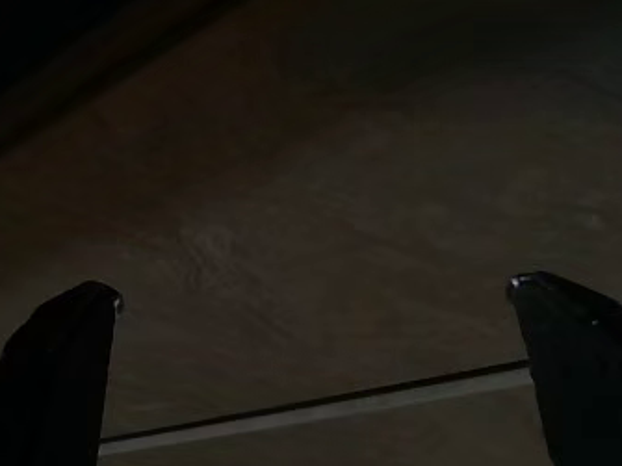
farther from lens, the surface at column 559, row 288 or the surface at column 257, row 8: surface at column 257, row 8
